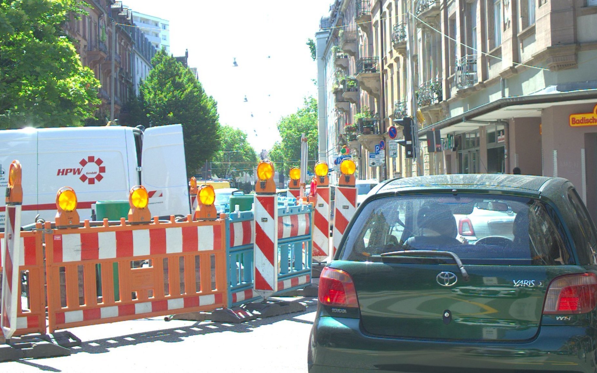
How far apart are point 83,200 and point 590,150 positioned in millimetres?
11036

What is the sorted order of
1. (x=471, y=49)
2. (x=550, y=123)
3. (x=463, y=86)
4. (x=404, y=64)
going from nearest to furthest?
(x=550, y=123) → (x=471, y=49) → (x=463, y=86) → (x=404, y=64)

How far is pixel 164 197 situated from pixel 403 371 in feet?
50.1

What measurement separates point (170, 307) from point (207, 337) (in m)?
0.83

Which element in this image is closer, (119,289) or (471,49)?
(119,289)

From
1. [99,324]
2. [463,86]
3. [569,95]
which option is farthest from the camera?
[463,86]

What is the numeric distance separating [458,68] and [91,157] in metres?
21.7

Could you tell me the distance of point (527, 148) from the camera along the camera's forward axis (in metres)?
28.7

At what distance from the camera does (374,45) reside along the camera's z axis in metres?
73.9

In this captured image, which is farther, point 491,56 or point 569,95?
point 491,56

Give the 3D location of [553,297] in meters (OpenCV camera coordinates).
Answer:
(1.27, 0.55, 5.54)

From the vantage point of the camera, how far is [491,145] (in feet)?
109

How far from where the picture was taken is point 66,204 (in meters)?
20.7

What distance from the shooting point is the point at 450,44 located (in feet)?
139

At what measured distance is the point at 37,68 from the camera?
2970cm

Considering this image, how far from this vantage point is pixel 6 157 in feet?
68.4

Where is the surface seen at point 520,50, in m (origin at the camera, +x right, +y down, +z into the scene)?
(5.75, -3.49, 28.80)

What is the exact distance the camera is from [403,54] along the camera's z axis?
189 feet

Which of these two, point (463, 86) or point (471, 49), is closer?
point (471, 49)

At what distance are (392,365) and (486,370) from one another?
471 millimetres

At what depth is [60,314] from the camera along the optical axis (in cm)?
1219

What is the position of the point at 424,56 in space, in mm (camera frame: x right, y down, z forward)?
(5419, -5572, 47850)

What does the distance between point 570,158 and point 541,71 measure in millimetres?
3405
